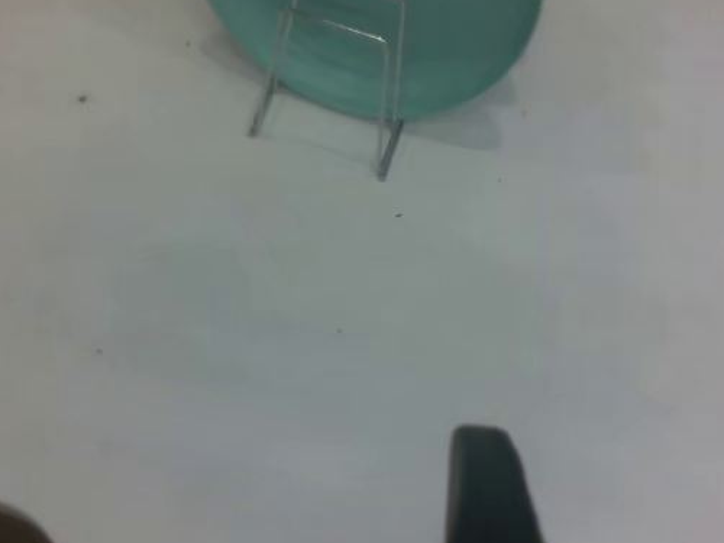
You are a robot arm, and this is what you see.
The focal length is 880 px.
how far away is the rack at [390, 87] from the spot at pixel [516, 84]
9.4 centimeters

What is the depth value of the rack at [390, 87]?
54.5 centimeters

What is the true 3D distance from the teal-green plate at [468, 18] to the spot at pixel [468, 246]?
12.9 centimeters

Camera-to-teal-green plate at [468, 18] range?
49.9 centimeters

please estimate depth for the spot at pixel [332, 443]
44.3 centimeters

